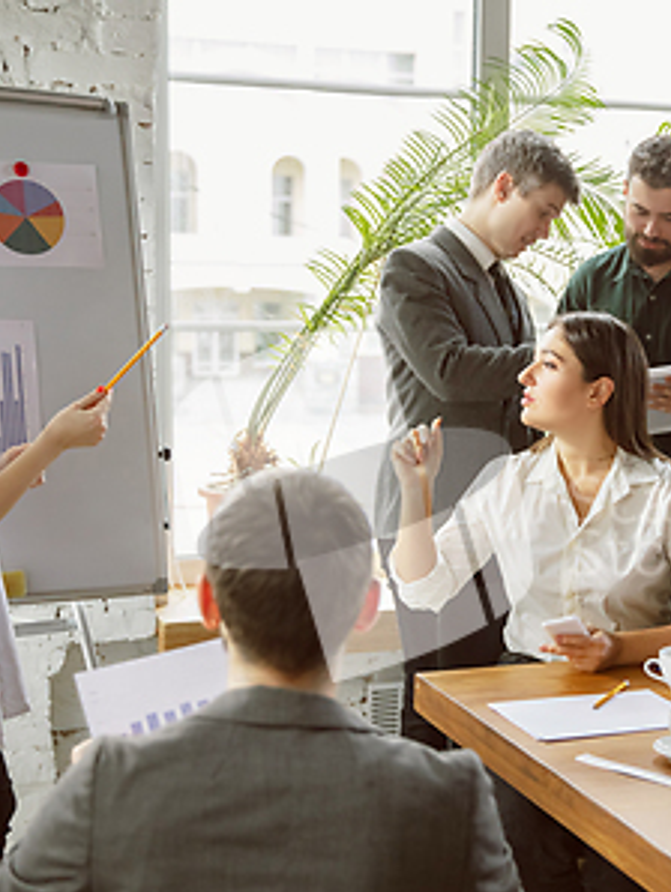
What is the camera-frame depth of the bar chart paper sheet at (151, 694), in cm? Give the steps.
Edges: (83, 711), (227, 675)
Physical size across the view ≈ 15.9 cm
Apparent size = sqrt((227 - 83)^2 + (711 - 675)^2) = 148 px
Focal length ≈ 1260 px
Distance = focal length * physical size / apparent size = 1260 * 15.9 / 148 = 135.4 cm
